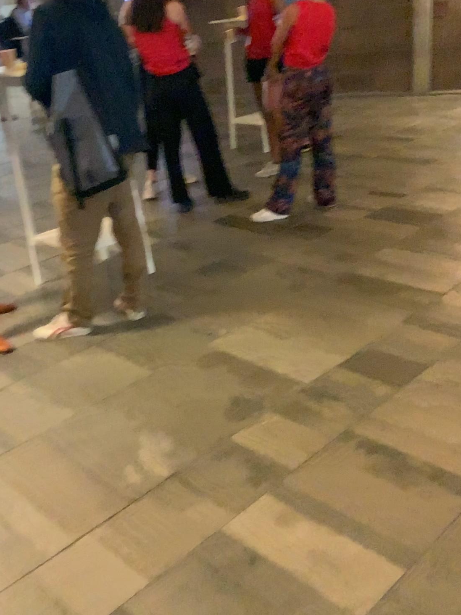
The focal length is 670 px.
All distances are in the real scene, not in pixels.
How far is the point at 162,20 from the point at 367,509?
12.2 feet

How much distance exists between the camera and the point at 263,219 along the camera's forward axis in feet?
14.7

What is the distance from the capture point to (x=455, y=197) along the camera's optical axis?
14.8 ft

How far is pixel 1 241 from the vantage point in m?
4.91

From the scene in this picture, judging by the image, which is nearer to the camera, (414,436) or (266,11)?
(414,436)

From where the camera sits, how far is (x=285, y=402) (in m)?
2.54

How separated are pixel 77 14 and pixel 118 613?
230cm

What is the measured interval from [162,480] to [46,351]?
1.23 meters

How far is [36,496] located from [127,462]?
1.04 feet

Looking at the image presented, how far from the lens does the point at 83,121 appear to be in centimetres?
281

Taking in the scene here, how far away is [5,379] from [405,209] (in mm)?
2758

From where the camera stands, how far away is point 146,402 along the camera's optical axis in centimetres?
265

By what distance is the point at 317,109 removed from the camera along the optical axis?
14.6 feet

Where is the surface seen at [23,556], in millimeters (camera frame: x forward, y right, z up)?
(1949, -602, -725)

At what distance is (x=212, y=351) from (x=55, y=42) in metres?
1.45

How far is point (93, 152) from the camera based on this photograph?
2.82 metres

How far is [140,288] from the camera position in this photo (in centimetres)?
356

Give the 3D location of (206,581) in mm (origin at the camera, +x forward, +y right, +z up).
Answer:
(1786, -64, -736)

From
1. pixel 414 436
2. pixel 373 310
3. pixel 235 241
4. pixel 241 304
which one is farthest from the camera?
pixel 235 241

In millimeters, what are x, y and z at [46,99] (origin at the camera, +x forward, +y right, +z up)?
(2891, -784, 884)

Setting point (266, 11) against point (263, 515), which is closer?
point (263, 515)

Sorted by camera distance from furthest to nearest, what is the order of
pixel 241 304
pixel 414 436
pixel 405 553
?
pixel 241 304 > pixel 414 436 > pixel 405 553
